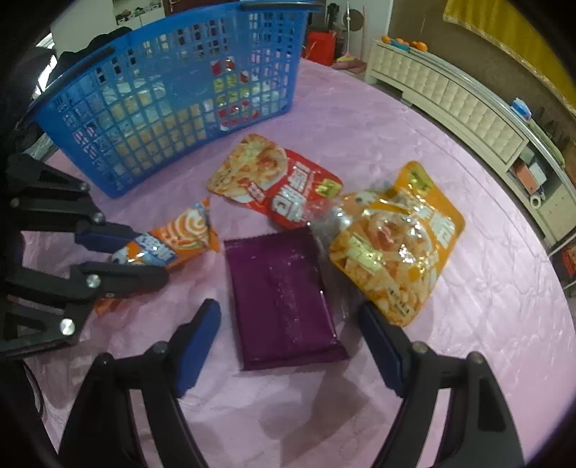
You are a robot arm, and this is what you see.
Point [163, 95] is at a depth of 111 millimetres.
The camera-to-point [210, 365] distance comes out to 104 millimetres.
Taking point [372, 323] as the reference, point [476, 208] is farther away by 66 millimetres.
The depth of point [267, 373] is 104 millimetres.
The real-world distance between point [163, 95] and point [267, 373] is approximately 191 millimetres.
